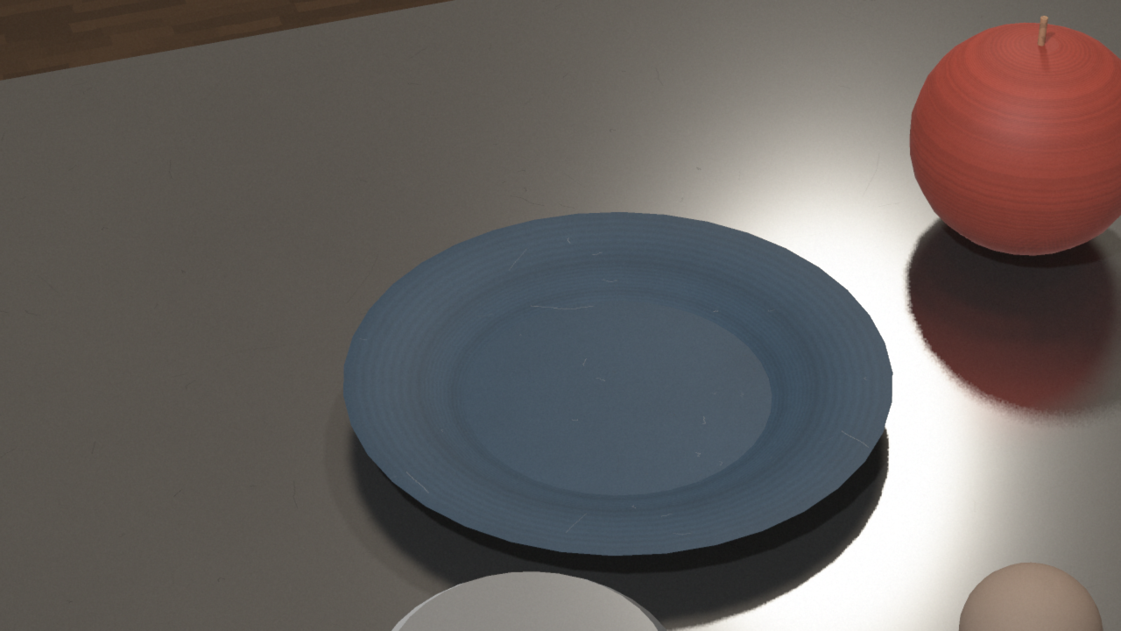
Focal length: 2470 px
Guess how far the spot at pixel <39, 609> is from the lens. Close to 73.1 centimetres.
Give me the depth of the plate at <617, 383>. Maybe 80.7 centimetres.
Depth estimate for the spot at pixel <776, 372>, please. Close to 80.8 centimetres.
distance camera the spot at pixel <281, 144> 93.0 centimetres from the camera.
Is the spot at pixel <565, 517> more distant from the camera than 200 centimetres? True or false? false
Give the depth of the spot at pixel <913, 85> relative to the camera. Roughly 95.8 centimetres.
